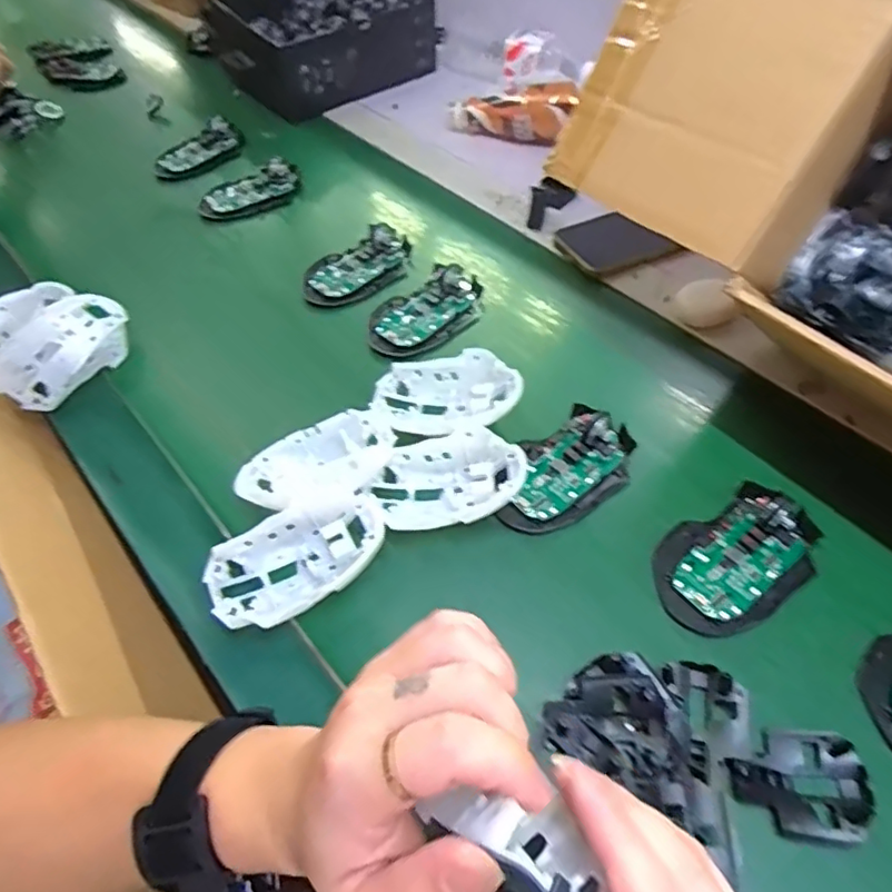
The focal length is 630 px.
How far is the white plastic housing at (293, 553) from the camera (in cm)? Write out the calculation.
Opposite edges: (211, 608), (382, 515)
Actual size ~ 12.7 cm
Size in the image = sqrt((382 - 211)**2 + (608 - 515)**2) = 195 px
Distance = focal length * actual size / size in the image = 630 * 12.7 / 195 = 41.0 cm
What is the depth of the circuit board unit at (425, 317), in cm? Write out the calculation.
Opposite edges: (374, 351), (476, 277)
Actual size ~ 11.4 cm
Size in the image = sqrt((476 - 374)**2 + (351 - 277)**2) = 126 px
Distance = focal length * actual size / size in the image = 630 * 11.4 / 126 = 57.0 cm
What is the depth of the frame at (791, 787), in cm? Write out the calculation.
Opposite edges: (730, 790), (871, 790)
Actual size ~ 7.4 cm
Size in the image = 871 - 730 = 141 px
Distance = focal length * actual size / size in the image = 630 * 7.4 / 141 = 33.1 cm
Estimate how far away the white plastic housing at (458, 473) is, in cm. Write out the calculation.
Opposite edges: (372, 495), (525, 454)
Actual size ~ 11.0 cm
Size in the image = sqrt((525 - 372)**2 + (495 - 454)**2) = 158 px
Distance = focal length * actual size / size in the image = 630 * 11.0 / 158 = 43.9 cm
